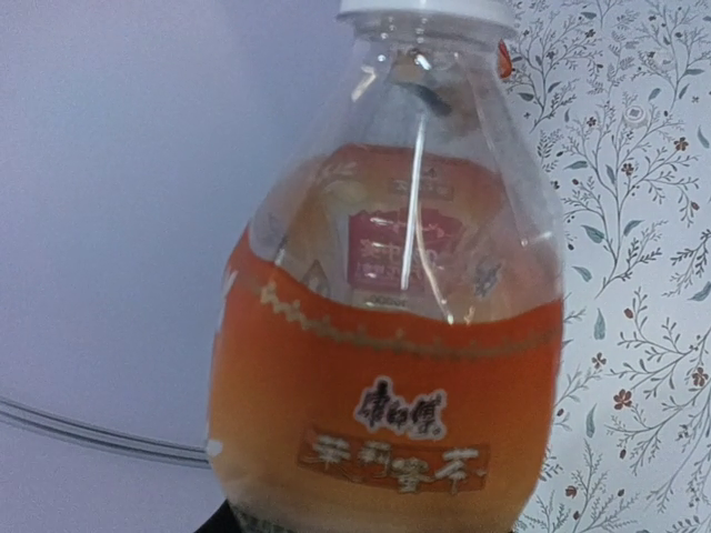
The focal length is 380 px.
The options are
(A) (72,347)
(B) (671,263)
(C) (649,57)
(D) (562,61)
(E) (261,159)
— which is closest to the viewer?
(B) (671,263)

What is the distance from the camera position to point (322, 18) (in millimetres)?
687

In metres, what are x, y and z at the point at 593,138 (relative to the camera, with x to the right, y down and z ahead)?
(0.295, -0.151, 0.381)

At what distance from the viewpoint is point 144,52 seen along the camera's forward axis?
0.504 metres

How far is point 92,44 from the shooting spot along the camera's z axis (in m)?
0.448

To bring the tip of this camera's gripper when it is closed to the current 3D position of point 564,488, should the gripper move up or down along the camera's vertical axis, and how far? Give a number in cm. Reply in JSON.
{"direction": "down", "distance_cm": 16.2}

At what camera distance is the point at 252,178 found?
2.161 feet

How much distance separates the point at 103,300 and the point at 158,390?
0.190m

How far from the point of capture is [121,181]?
0.522 m

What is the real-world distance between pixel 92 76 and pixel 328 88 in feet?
1.498

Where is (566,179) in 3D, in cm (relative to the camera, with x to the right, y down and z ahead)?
(25.5, -9.8, 39.6)

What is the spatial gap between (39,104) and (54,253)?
0.239 m

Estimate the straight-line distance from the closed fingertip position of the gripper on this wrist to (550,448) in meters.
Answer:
0.311

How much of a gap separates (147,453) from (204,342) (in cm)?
24.4

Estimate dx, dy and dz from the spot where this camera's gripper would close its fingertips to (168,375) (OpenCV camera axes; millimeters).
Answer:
(-329, 153, 511)

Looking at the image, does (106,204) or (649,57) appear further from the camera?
(106,204)

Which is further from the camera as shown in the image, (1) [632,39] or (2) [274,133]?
(2) [274,133]

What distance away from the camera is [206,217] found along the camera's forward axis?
0.617m

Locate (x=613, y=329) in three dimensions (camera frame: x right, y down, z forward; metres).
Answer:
(0.252, 0.065, 0.302)

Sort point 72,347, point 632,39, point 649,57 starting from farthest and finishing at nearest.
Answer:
point 72,347 → point 632,39 → point 649,57

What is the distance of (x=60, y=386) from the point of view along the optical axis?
1.592 feet

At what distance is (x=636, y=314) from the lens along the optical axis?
0.289 meters

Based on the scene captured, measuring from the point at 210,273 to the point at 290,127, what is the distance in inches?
12.26

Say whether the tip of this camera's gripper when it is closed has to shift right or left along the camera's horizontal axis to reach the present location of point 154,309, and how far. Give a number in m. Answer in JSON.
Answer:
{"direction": "left", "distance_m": 0.334}

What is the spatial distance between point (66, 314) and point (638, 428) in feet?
2.487

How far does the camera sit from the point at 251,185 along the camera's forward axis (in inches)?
25.94

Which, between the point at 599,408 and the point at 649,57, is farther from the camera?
the point at 649,57
